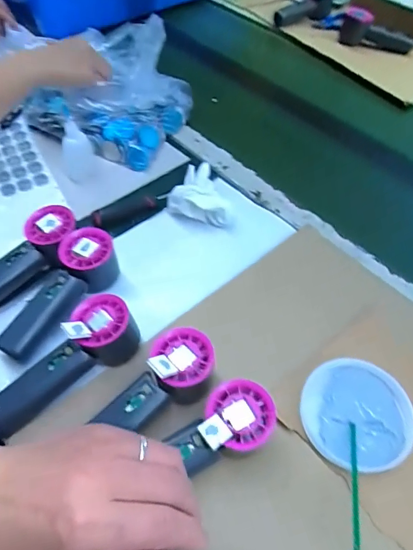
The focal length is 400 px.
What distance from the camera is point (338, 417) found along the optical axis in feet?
1.23

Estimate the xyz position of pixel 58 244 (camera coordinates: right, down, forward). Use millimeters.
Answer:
(-163, -34, 446)

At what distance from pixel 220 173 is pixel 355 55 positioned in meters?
0.54

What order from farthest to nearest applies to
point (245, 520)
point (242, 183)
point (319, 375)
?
point (242, 183)
point (319, 375)
point (245, 520)

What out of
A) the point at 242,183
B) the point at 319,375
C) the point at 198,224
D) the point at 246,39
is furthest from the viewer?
the point at 246,39

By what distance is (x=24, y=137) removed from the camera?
64.4 cm

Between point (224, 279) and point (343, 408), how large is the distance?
192 mm

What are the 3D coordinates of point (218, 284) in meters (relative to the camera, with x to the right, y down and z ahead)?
(0.014, 0.011, 0.475)

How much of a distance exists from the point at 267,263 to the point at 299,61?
2.063 ft

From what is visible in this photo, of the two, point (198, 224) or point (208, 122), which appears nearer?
point (198, 224)

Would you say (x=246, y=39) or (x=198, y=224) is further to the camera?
(x=246, y=39)

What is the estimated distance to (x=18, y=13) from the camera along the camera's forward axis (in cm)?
92.1

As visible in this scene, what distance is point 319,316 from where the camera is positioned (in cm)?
68.6

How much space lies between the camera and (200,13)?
3.355 feet

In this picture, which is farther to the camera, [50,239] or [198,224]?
[198,224]

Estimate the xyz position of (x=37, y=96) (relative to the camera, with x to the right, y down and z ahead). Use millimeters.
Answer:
(-251, -266, 608)

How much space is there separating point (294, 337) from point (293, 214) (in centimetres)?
24.7

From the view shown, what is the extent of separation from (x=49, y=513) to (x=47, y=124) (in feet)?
1.91

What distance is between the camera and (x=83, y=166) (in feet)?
1.92

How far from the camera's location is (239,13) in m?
1.04

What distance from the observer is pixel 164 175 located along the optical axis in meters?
0.60

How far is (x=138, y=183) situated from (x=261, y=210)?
0.18 m

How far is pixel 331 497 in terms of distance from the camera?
341 mm
